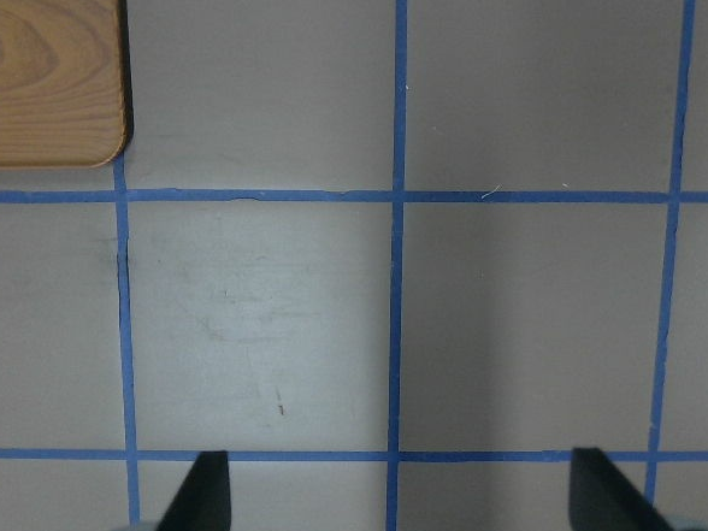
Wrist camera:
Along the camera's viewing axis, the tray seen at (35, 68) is 18in out.
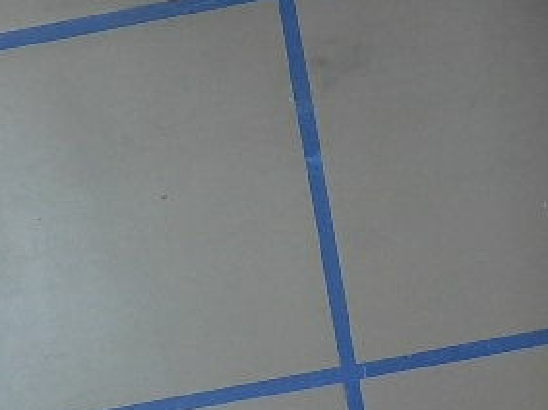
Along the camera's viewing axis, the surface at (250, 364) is 22in out.
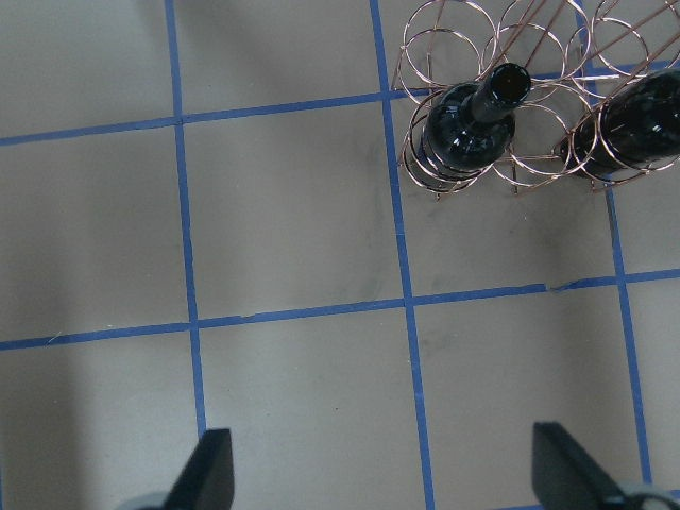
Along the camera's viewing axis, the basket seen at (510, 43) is 22in out.
